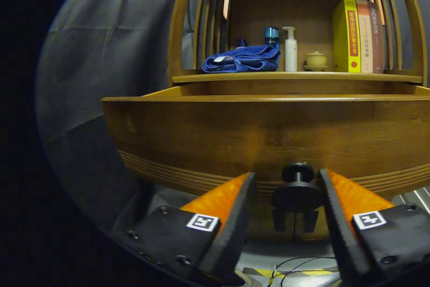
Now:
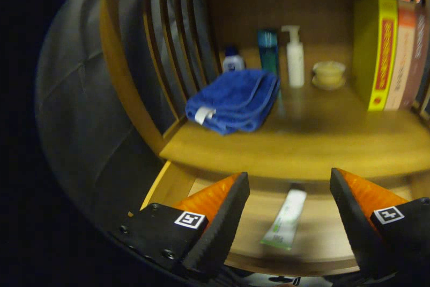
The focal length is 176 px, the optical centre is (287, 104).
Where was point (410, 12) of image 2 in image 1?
[364, 5]
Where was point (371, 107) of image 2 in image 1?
[351, 69]
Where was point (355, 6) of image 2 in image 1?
[332, 15]
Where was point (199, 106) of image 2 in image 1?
[218, 56]
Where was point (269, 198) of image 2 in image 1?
hidden
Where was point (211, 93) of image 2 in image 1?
[227, 53]
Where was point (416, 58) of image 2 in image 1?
[375, 33]
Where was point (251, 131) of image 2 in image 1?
[259, 69]
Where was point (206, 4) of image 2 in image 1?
[229, 10]
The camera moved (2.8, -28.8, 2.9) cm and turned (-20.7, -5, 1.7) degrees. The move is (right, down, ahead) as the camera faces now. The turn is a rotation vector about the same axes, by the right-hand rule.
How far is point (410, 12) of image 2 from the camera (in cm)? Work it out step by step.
Same point in image 1: (364, 5)
Lens distortion: too large to triangulate
Estimated depth ≈ 22.8 cm
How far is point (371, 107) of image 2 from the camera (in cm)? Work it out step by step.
Same point in image 1: (351, 69)
Lens distortion: too large to triangulate
Estimated depth ≈ 36.2 cm
